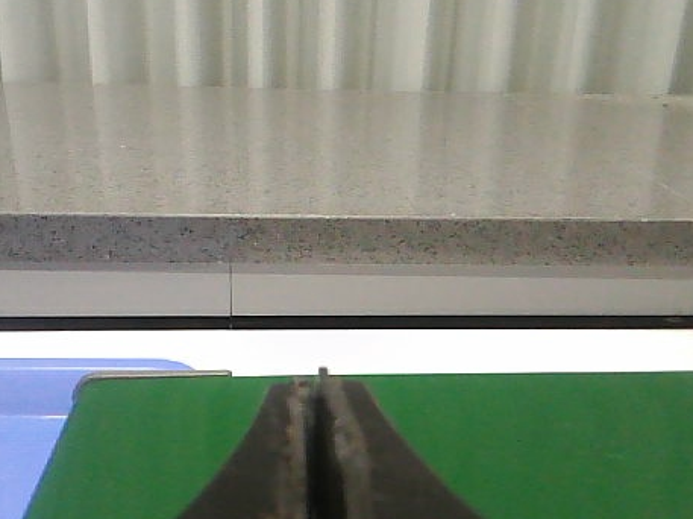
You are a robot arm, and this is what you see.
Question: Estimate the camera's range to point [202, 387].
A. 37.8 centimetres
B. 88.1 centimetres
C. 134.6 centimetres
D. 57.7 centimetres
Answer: A

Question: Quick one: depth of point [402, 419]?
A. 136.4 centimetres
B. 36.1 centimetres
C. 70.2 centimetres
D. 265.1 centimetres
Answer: B

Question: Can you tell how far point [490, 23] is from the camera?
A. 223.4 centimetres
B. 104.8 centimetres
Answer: B

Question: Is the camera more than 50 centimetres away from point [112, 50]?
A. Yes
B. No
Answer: A

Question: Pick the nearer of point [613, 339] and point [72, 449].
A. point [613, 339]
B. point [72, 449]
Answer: B

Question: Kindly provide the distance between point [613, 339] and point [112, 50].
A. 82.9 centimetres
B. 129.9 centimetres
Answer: A

